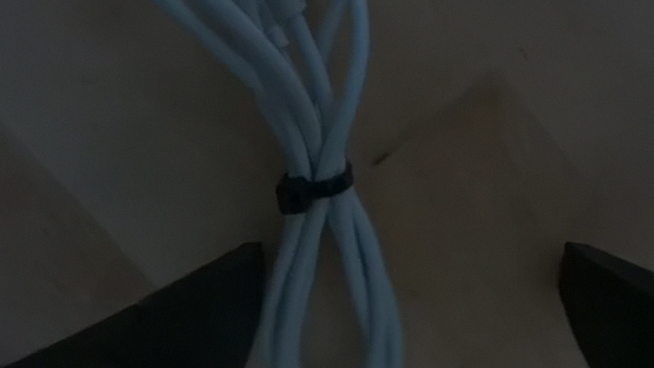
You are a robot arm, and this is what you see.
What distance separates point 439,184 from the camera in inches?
Approx. 3.8 inches
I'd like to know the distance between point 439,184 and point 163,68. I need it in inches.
Approx. 2.4 inches
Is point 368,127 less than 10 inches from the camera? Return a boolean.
True
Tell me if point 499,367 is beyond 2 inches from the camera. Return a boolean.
True
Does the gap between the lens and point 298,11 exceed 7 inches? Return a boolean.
False
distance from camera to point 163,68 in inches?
Approx. 4.0 inches
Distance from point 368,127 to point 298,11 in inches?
Approx. 1.0 inches
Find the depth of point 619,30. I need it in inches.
Approx. 3.5 inches
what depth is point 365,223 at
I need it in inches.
Approx. 3.8 inches
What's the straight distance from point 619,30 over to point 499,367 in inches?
Approx. 2.9 inches
